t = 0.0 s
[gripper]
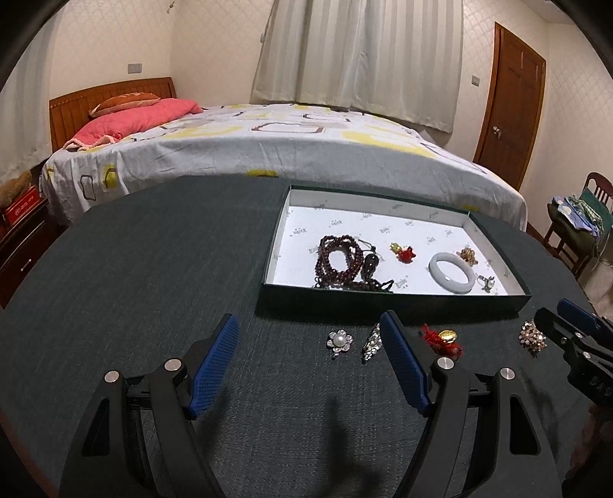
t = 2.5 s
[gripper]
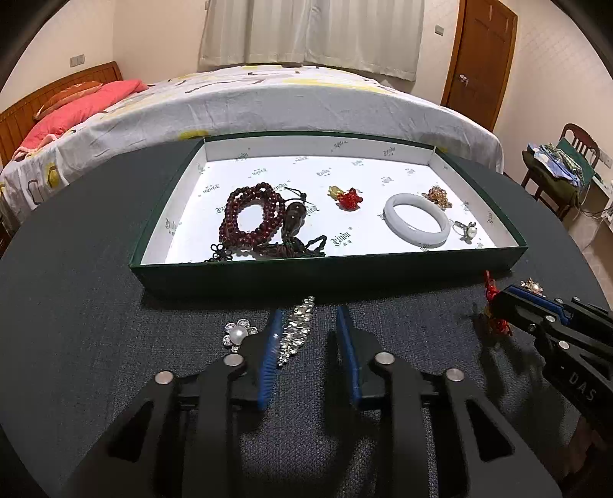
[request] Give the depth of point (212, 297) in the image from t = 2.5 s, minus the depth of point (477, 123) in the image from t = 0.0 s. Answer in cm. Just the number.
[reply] -133.7
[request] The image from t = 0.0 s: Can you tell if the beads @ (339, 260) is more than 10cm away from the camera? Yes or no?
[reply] yes
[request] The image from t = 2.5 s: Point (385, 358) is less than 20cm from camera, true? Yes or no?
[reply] yes
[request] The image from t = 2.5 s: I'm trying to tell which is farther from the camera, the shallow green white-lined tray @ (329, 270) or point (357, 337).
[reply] shallow green white-lined tray @ (329, 270)
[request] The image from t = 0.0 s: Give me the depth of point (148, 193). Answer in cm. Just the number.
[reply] 41.4
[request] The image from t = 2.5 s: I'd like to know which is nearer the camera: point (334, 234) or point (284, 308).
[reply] point (284, 308)
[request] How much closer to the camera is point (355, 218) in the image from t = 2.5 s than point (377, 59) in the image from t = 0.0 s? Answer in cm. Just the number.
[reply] 104.6
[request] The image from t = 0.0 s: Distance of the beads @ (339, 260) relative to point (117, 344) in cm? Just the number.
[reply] 25.6
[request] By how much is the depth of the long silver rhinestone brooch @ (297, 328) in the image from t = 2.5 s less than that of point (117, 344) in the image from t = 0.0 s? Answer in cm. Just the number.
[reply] 2.3
